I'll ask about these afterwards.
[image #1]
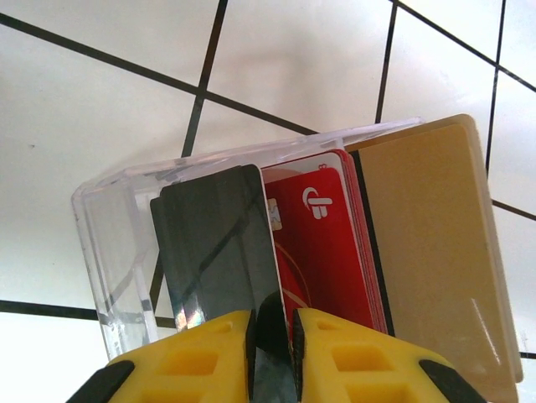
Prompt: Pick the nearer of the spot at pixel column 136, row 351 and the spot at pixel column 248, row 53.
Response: the spot at pixel column 136, row 351

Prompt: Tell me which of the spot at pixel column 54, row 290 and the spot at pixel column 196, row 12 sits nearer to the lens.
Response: the spot at pixel column 54, row 290

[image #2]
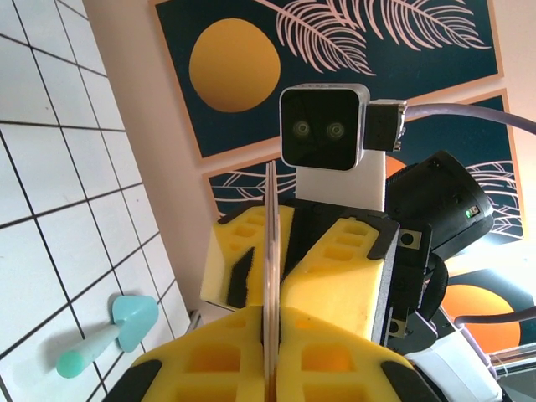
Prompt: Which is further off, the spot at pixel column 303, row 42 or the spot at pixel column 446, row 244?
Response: the spot at pixel column 303, row 42

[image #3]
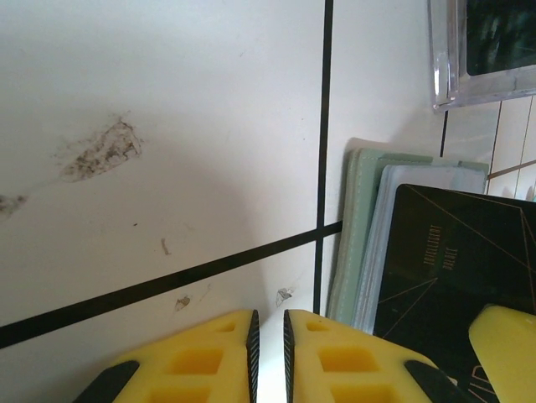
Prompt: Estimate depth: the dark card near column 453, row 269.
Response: approximately 4.5 in

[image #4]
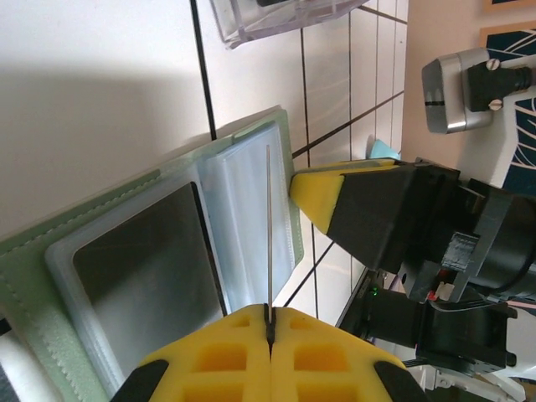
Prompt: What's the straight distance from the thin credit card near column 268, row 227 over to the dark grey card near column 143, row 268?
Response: approximately 3.4 in

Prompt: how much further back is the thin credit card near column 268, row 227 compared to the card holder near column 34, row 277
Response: approximately 3.9 in

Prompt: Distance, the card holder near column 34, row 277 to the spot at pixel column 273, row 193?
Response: approximately 4.9 in

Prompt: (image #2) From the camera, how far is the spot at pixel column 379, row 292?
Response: approximately 4.6 in

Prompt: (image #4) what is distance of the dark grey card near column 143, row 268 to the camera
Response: approximately 4.4 in

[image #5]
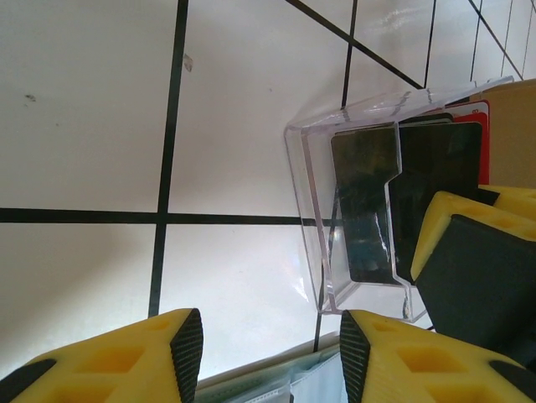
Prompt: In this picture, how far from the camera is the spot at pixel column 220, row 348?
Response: approximately 5.6 in

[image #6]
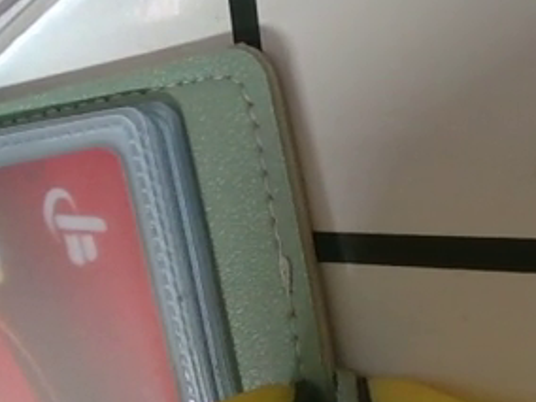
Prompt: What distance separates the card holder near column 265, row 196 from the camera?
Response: approximately 3.6 in

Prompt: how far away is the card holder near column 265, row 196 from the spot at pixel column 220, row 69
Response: approximately 0.7 in

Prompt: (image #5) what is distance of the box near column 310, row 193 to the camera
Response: approximately 6.7 in

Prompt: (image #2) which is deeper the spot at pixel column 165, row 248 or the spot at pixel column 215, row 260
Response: the spot at pixel column 165, row 248

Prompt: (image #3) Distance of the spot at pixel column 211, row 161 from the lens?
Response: approximately 3.0 in

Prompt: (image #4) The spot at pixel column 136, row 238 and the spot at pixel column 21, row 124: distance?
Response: approximately 1.8 in

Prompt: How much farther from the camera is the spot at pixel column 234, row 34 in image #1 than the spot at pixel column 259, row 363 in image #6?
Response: 2.3 in

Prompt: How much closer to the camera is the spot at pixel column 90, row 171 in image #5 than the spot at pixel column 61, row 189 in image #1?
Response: 0.9 in

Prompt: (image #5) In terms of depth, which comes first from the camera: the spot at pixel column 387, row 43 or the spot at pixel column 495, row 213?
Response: the spot at pixel column 495, row 213

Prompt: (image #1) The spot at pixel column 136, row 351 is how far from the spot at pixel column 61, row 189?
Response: approximately 3.3 in

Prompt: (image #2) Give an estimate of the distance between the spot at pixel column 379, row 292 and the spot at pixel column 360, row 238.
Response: approximately 0.9 in

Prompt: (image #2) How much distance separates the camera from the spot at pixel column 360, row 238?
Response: approximately 5.2 in

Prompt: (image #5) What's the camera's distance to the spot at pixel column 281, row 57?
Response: approximately 5.8 in

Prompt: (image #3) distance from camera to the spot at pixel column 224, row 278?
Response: approximately 3.4 in

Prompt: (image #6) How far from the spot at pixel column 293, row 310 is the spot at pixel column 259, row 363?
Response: approximately 0.4 in

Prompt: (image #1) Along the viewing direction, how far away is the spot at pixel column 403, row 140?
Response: approximately 3.9 in

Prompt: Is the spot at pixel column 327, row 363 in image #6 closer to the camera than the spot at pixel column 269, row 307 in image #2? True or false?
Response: false

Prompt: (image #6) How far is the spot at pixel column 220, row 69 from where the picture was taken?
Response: approximately 3.6 in

